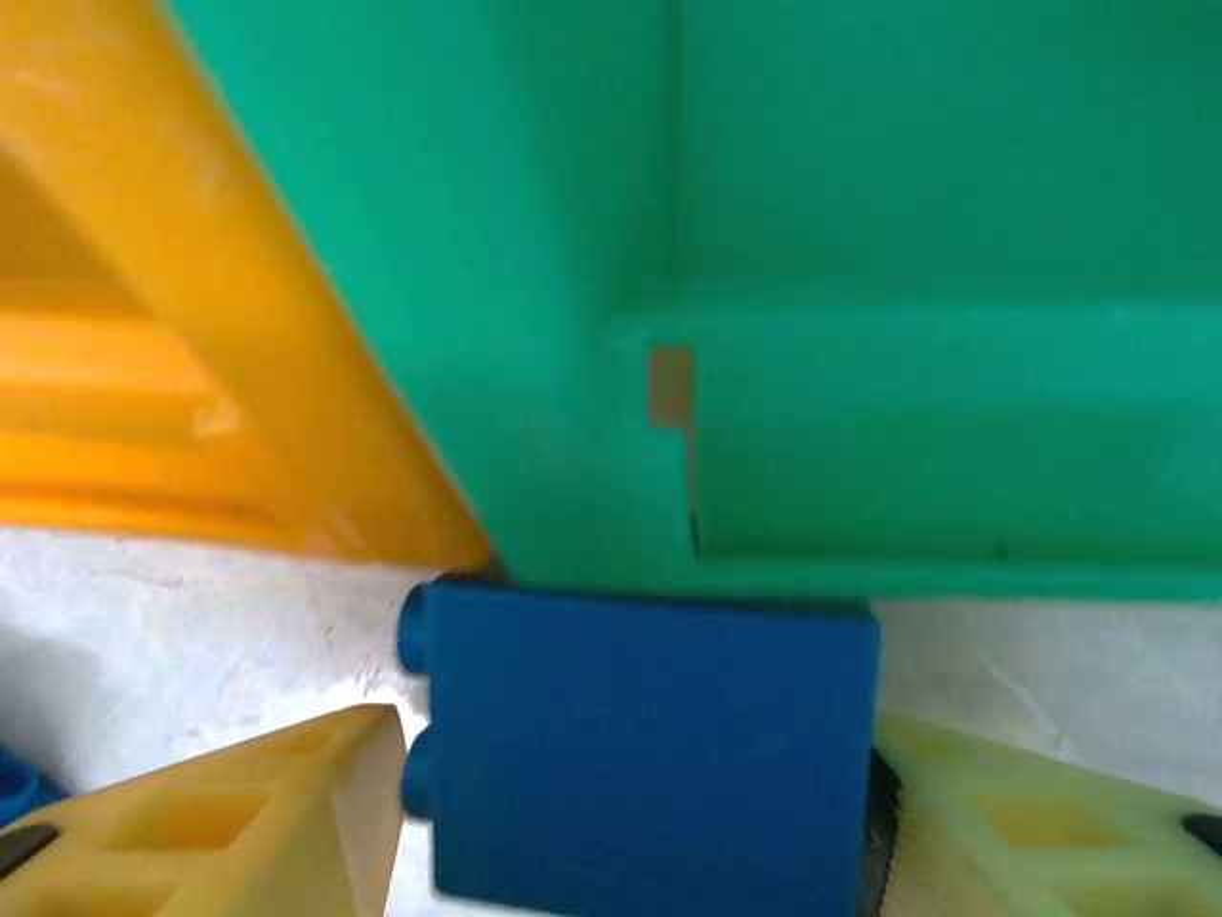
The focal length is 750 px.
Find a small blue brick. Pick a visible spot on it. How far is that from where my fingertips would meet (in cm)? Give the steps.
Where the fingertips would meet: at (614, 744), depth: about 9.3 cm
Small blue brick: at (625, 755), depth: about 6.4 cm
Ahead = object depth - fingertip depth = 6.4 - 9.3 = -2.9 cm
Right of the fingertips: about 0.0 cm
Down from the fingertips: about -1.0 cm
Straight-line distance = sqrt(ahead^2 + right^2 + down^2) = sqrt((-2.9)^2 + 0.0^2 + (-1.0)^2) = 3.1 cm
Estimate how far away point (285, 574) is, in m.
0.10
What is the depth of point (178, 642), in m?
0.11
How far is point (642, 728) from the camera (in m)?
0.06
